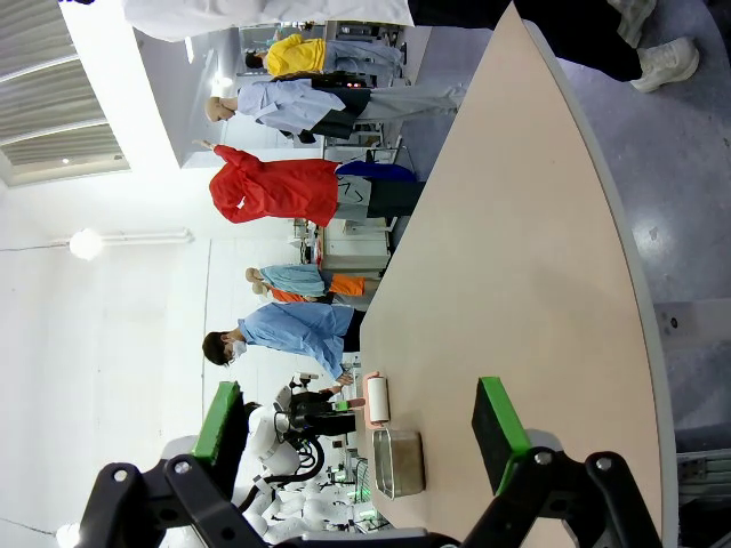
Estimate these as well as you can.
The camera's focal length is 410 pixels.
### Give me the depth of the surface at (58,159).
~13.9 ft

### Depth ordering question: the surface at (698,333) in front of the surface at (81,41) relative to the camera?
yes

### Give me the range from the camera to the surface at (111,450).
~12.2 ft

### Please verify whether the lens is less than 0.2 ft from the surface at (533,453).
no

